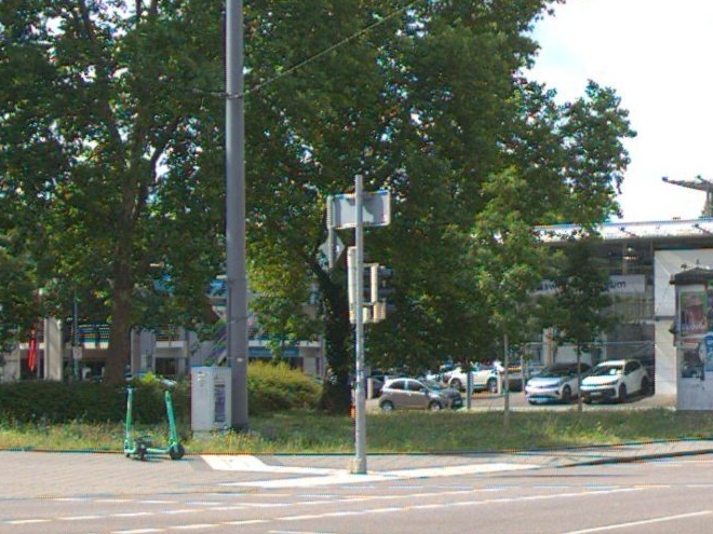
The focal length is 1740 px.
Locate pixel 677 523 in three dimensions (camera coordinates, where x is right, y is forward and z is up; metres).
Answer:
(3.06, 16.34, -2.33)

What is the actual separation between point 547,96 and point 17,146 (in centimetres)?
1757

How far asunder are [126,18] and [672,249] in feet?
113

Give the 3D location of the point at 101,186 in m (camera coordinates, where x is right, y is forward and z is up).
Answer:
(-6.45, 45.32, 1.95)

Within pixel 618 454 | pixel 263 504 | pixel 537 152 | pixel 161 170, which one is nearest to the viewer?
pixel 263 504

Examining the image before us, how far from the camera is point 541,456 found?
103 feet

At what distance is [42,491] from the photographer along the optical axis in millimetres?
24502

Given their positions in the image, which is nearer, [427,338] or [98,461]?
[98,461]

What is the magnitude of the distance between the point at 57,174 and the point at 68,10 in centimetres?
516

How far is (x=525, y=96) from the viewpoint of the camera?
186 feet

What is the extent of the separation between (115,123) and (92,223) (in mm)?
3030

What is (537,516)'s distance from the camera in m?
17.9

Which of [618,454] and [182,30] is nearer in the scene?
[618,454]

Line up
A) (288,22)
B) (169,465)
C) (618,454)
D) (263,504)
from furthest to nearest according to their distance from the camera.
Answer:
(288,22) → (618,454) → (169,465) → (263,504)

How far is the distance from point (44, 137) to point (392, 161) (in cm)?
966

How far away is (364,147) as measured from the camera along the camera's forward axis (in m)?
50.6

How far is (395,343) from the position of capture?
5404 cm

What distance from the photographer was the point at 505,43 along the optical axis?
49417mm

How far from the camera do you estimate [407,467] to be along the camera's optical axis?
96.0 ft

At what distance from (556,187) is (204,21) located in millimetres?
13977

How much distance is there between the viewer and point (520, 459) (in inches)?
1219

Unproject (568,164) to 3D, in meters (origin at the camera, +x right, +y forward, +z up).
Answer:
(6.40, 52.57, 2.97)

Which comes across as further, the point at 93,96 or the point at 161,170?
the point at 161,170
